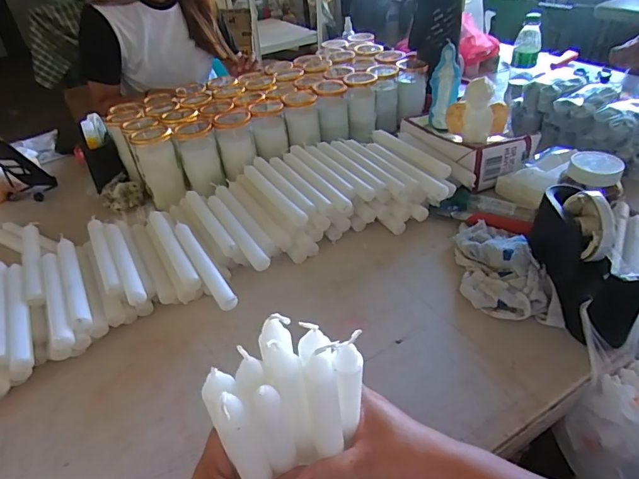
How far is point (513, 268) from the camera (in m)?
0.537
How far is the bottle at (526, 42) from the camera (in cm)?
96.4
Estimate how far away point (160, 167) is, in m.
0.721
